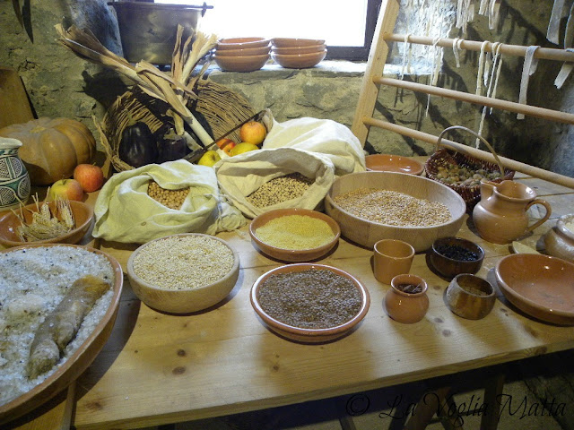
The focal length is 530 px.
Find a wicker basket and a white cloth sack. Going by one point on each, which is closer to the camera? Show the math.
Wicker basket: pixel (153, 114), depth ~ 153.0 cm
White cloth sack: pixel (153, 215), depth ~ 109.7 cm
Depths: 109.7 < 153.0
Answer: white cloth sack
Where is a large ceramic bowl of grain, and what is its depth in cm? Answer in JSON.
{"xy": [395, 208], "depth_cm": 122.6}
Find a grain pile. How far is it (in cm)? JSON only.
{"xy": [393, 208], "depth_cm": 122.7}
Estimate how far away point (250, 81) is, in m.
1.65
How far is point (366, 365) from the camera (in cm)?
87.6
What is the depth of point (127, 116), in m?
1.46
